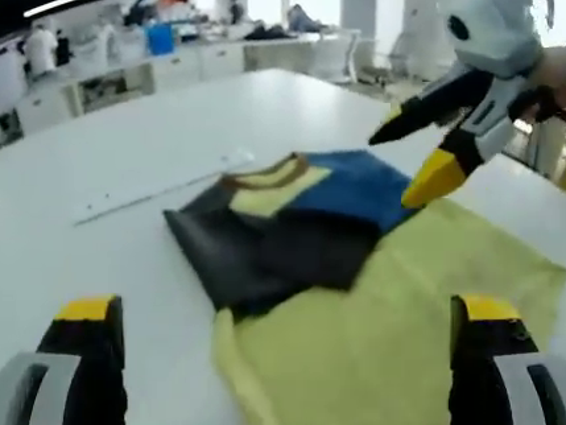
Input: Looking at this photo, is the counter @ (50,227) or the yellow template @ (407,359) farther from where the picture was taken?
Output: It's the counter.
Input: Looking at this photo, is the garment @ (308,227) or the point at (333,54) farther from where the picture was taken?
Output: It's the point at (333,54).
Input: Looking at this photo, is the point at (286,40) or the point at (469,140) farther from where the picture was taken?
Output: It's the point at (286,40).
Input: Looking at this photo, is the point at (356,236) or the point at (199,75) farther from where the picture was taken?
Output: It's the point at (199,75).
Input: Looking at this photo, is the point at (202,69) or the point at (491,225) farther from where the picture was taken?
Output: It's the point at (202,69).
Input: Please give distance of the yellow template @ (407,359) from the garment @ (308,227). A rough figure will do.
Output: Just about 0.17 m.
